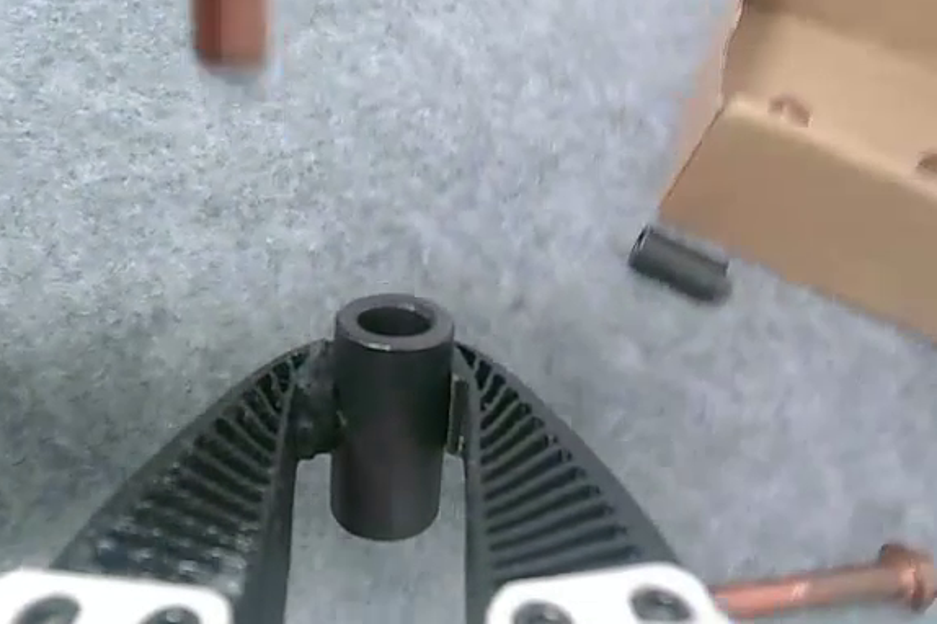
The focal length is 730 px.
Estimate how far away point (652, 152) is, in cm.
34.0
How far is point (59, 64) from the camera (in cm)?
31.8
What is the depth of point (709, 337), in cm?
28.7
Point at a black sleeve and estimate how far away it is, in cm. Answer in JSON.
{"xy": [390, 450], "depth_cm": 12.0}
